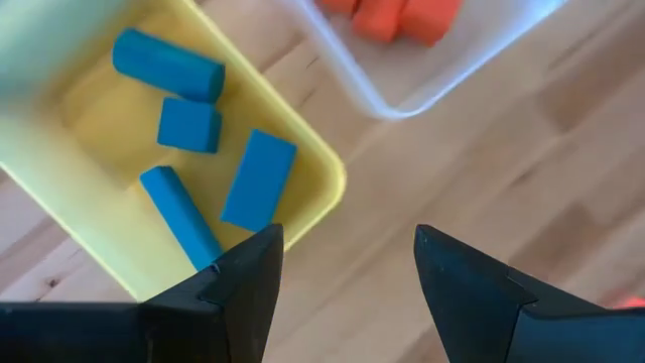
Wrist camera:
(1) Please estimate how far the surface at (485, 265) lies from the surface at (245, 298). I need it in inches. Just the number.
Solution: 2.2
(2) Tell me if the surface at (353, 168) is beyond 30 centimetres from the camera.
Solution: No
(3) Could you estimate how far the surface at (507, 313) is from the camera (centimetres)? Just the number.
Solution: 6.3
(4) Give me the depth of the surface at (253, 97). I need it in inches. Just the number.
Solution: 8.7
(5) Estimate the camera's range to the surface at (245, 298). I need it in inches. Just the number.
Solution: 2.7
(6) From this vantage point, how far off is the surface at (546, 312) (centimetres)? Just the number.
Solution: 5.6
